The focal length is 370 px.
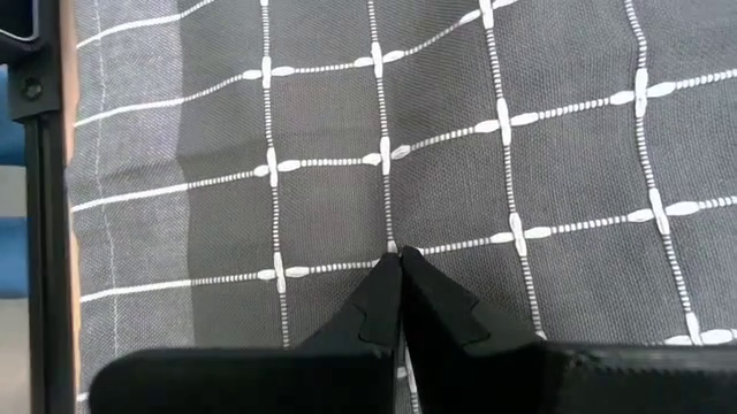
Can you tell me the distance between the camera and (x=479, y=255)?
107 mm

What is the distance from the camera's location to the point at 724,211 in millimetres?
92

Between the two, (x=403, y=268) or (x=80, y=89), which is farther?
(x=80, y=89)

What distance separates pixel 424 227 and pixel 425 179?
0.047 ft

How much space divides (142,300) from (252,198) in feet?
0.174

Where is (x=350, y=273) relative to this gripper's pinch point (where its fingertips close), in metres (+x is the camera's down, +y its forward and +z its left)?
(0.002, 0.007, 0.016)

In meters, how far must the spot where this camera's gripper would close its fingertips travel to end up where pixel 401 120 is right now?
0.048

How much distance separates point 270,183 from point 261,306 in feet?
0.132

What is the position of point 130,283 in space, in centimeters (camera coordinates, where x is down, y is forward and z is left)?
(2.7, 13.0, 8.3)

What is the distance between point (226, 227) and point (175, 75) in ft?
0.205

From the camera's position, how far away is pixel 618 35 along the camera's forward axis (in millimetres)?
101

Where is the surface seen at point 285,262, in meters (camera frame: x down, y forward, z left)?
(0.018, 0.120, 0.027)

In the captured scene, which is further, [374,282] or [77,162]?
[77,162]

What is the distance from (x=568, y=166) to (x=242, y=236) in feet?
0.336

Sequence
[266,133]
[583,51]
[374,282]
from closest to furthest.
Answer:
1. [374,282]
2. [583,51]
3. [266,133]

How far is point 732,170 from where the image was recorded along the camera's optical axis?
93 millimetres

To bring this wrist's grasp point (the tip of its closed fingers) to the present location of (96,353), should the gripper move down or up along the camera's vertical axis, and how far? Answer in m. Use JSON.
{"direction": "down", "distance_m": 0.032}

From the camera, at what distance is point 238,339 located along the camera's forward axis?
12.0 cm

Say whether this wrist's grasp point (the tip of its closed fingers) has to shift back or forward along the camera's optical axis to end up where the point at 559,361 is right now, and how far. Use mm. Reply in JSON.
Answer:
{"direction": "back", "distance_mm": 74}

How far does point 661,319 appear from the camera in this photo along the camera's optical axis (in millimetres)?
95

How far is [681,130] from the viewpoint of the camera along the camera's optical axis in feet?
0.319

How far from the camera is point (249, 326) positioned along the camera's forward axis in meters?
0.120

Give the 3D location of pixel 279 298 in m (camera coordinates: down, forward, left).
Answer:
(0.029, 0.119, 0.028)

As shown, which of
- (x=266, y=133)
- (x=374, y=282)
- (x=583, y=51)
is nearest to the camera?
(x=374, y=282)

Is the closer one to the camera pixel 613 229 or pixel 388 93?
pixel 613 229

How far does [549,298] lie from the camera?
101 millimetres
